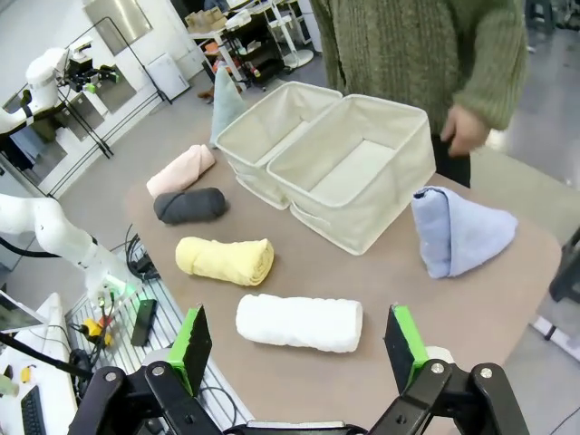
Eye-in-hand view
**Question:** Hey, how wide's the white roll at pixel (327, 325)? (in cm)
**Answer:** Close to 8.1 cm.

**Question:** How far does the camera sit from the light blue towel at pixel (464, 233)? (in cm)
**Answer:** Roughly 44.5 cm.

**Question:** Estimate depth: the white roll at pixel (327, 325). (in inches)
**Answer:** That's 18.6 in.

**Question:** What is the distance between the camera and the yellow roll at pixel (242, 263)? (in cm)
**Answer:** Looks like 60.8 cm.

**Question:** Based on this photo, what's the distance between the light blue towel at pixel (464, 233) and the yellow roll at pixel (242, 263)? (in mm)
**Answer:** roughly 391 mm

